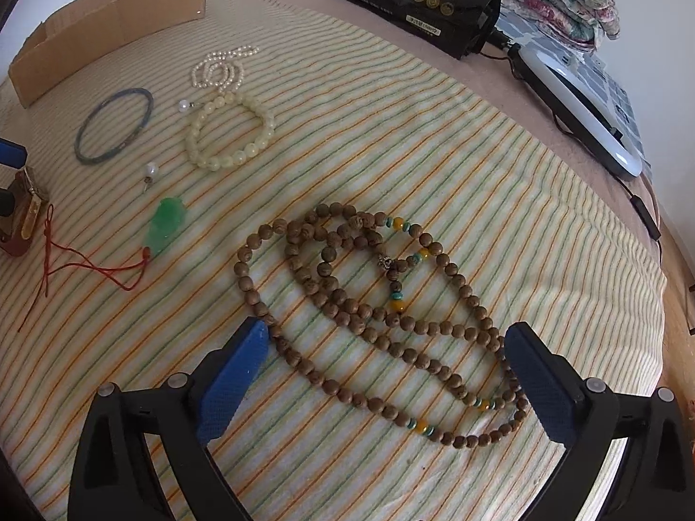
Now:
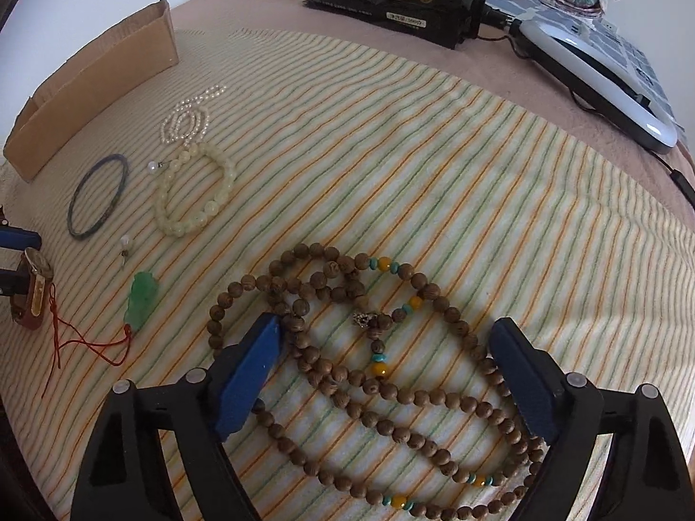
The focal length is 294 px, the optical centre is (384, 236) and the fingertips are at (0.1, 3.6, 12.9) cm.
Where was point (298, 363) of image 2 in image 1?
[327, 304]
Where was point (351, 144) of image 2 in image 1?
[378, 121]
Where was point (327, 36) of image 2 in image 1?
[353, 24]
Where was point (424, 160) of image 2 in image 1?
[436, 145]
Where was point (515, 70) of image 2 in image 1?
[509, 88]
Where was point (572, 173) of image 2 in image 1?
[548, 178]
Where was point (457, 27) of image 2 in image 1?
[467, 41]
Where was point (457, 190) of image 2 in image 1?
[461, 172]
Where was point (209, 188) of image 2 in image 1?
[247, 132]
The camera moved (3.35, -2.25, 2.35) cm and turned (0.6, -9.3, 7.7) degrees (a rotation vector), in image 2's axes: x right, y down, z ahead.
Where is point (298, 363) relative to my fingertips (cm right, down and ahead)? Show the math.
Match in image 1: (327, 304)
Lens distortion: too large to triangulate
Depth ≈ 10.1 cm
Right of the camera ≈ -3.3 cm
Down from the camera ≈ 4.8 cm
Offset = (right, down, depth) − fingertips = (-3.3, 4.8, 10.1) − (0.1, 3.6, 12.9) = (-3.4, 1.2, -2.8) cm
Would the fingertips close on that exact spot? maybe
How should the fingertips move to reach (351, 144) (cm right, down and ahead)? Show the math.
Match in image 1: (378, 121)
Lens distortion: small
With the camera's turn undone = (378, 121) rotated by (-0.6, 9.3, -7.7) degrees = (411, 123)
Disparity in x = 411 − 351 = 60 px
Pixels from centre = 411 − 384 = 27 px
Depth = (focal length × move right − pixels from centre × move ahead) ÷ disparity = (294 × 3.35 − 27 × 2.35) ÷ 60 = (984.9 − 63.45) ÷ 60 = 921.45 ÷ 60 = 15.4 cm
Right of the camera ≈ -1.8 cm
Down from the camera ≈ -5.0 cm
Offset = (right, down, depth) − fingertips = (-1.8, -5.0, 15.4) − (0.1, 3.6, 12.9) = (-1.9, -8.6, 2.5) cm
Would the fingertips close on that exact spot? no
